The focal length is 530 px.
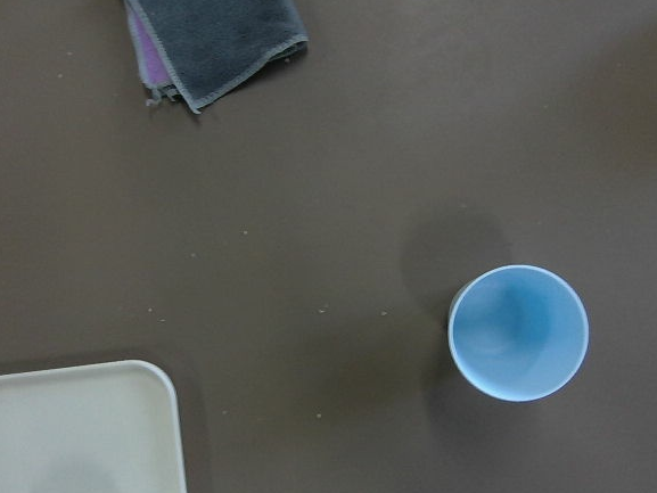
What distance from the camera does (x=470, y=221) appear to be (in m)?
0.386

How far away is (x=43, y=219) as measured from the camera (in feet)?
1.379

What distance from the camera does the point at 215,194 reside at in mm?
407

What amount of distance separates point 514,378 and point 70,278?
0.337 m

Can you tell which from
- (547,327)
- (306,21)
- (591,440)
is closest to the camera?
(547,327)

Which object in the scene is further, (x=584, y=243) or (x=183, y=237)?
(x=183, y=237)

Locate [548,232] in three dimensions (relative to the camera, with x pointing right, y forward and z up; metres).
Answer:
(0.158, 0.381, 0.010)

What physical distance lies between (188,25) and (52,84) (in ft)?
0.405

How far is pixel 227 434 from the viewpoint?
0.399m

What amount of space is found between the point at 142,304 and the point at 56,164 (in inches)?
5.29

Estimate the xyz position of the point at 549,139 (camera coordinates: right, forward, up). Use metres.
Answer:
(0.160, 0.383, 0.078)

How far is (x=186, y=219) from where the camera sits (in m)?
0.408

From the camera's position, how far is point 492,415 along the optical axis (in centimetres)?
38.1

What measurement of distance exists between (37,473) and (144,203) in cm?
22.9

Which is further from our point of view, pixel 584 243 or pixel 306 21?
pixel 306 21

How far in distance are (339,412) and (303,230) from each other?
13.8 centimetres

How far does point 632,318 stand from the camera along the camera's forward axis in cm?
37.3

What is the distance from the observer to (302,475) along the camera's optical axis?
15.46 inches

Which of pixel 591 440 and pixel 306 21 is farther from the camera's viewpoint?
pixel 306 21

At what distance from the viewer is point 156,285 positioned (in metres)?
0.409

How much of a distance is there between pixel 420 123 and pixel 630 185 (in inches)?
6.08

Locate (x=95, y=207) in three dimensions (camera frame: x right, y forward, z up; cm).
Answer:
(-18.6, 41.6, 3.1)

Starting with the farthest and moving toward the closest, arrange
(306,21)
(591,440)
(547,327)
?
(306,21)
(591,440)
(547,327)
